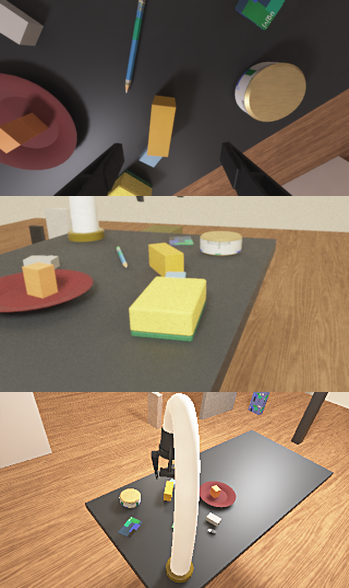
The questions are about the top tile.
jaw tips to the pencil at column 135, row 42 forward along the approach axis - 10.7 cm
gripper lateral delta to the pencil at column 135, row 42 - 4.9 cm to the left
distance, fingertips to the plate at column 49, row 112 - 22.2 cm
